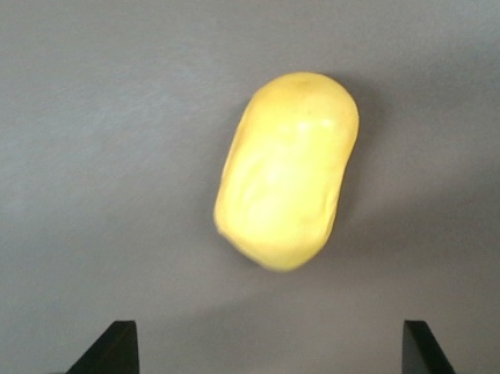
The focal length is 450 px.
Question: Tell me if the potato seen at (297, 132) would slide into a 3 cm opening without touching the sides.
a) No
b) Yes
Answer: a

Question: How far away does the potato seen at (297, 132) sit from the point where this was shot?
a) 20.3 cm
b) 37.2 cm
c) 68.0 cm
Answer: a

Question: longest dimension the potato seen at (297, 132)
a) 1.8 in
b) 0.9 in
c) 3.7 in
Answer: c

